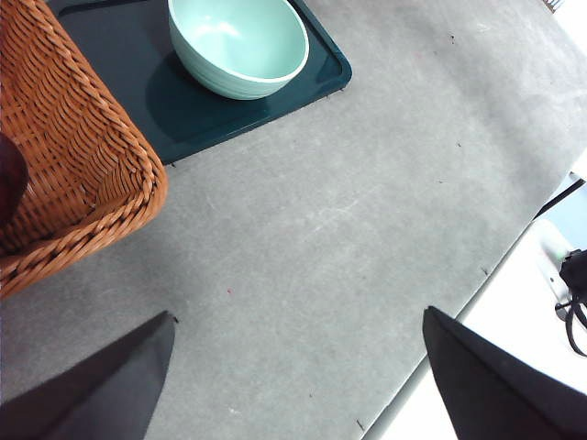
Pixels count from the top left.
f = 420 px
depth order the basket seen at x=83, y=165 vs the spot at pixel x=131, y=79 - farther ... the spot at pixel x=131, y=79
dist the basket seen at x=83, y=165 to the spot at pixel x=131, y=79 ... 10.2 cm
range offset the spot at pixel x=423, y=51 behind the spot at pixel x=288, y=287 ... 21.8 cm
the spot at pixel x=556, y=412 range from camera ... 7.1 cm
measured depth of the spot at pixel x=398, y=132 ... 46.9 cm
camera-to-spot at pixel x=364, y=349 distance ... 34.4 cm
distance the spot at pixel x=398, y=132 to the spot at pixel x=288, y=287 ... 23.6 cm
